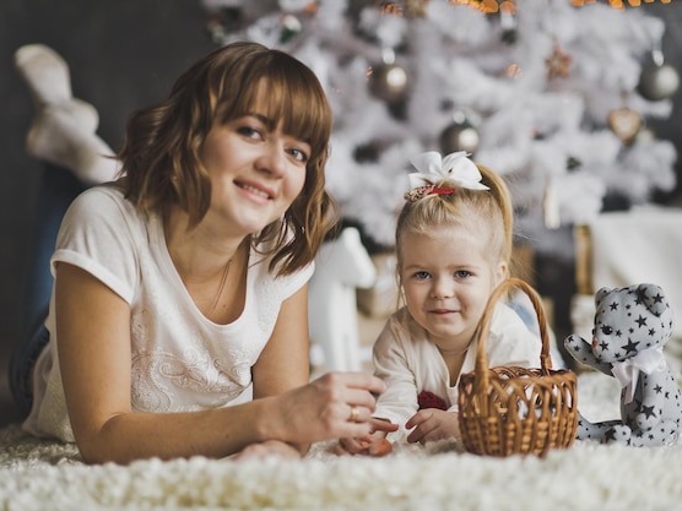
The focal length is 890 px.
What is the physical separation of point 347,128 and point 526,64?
57 centimetres

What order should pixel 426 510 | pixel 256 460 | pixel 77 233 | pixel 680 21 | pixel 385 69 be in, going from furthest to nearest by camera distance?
1. pixel 680 21
2. pixel 385 69
3. pixel 77 233
4. pixel 256 460
5. pixel 426 510

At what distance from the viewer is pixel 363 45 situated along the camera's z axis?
275 cm

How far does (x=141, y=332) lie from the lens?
4.19 ft

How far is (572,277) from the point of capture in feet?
10.7

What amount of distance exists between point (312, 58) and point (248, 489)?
1917 millimetres

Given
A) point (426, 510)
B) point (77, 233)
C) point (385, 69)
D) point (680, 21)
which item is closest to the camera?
point (426, 510)

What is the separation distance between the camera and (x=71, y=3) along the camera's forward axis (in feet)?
11.6

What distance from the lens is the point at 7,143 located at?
3.55m

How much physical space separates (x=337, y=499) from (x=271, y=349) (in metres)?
0.49

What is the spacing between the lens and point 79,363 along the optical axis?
113 centimetres

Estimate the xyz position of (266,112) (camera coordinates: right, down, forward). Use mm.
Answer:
(-97, -188, 1159)

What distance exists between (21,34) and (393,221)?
186 cm

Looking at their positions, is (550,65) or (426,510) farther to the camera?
(550,65)

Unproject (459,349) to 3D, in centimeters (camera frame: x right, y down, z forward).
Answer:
(19, 15, 142)

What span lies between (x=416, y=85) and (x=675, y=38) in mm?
1102

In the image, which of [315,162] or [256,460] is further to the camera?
[315,162]

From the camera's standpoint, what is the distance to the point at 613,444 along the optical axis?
1.13m

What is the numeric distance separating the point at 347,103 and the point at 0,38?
5.45 ft

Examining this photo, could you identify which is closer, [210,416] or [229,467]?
[229,467]

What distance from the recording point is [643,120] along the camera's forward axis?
2.94 metres

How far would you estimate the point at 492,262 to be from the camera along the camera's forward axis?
55.6 inches

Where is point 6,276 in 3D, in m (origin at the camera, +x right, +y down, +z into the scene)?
(-1.35, 0.08, 3.57)
